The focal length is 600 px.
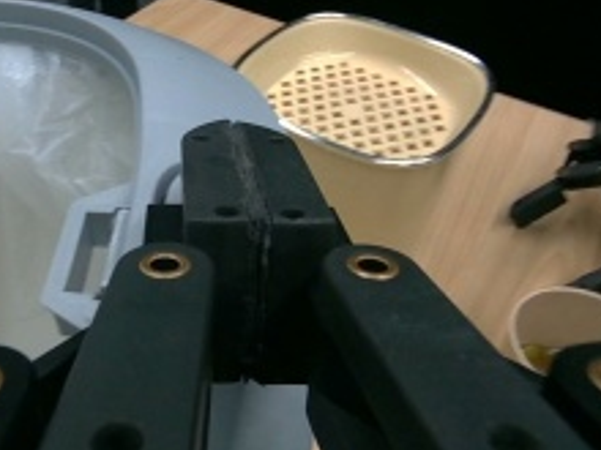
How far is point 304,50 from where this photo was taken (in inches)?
16.32

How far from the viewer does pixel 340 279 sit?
0.076 m

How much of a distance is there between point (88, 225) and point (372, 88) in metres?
0.325

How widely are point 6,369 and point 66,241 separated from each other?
0.141 feet

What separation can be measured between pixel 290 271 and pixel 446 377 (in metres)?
0.030

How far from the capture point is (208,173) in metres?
0.095

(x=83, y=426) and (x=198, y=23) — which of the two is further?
(x=198, y=23)

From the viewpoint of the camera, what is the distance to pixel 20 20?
0.162 meters

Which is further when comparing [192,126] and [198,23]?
[198,23]

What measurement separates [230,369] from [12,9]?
0.441 feet

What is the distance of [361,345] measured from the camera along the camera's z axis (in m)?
0.067

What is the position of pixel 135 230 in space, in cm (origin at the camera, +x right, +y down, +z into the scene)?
(-2.8, 0.1, 9.7)

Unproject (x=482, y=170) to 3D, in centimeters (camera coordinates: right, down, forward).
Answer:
(14.9, -4.7, 53.1)

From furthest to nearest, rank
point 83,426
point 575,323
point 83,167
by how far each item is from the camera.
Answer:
point 575,323 → point 83,167 → point 83,426

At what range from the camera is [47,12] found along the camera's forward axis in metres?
0.159

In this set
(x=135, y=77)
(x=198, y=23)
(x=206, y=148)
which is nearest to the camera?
(x=206, y=148)

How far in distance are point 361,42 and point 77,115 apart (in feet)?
0.965

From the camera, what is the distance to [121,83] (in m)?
0.154

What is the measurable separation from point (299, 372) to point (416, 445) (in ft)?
0.113

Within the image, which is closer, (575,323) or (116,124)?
(116,124)

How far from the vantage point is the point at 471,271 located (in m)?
0.452

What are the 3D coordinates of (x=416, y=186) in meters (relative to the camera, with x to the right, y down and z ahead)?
(0.063, -0.022, 0.348)

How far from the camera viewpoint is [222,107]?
13.4 centimetres
